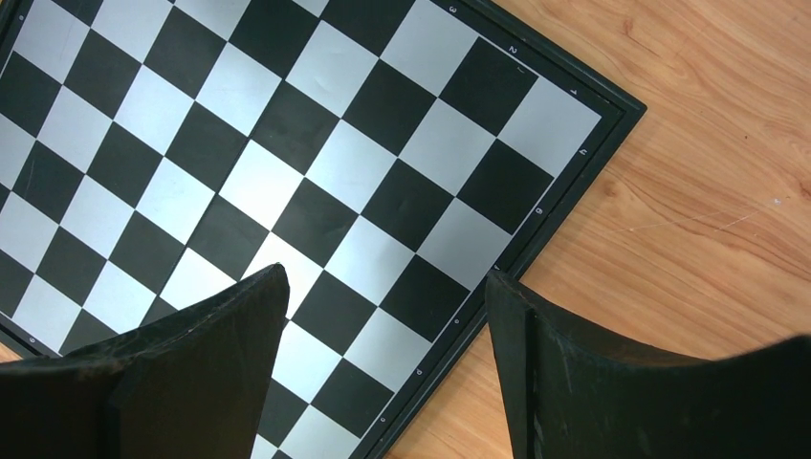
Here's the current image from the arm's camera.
from the fingertips, is the black-and-silver checked chessboard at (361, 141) under 0.05 m away
No

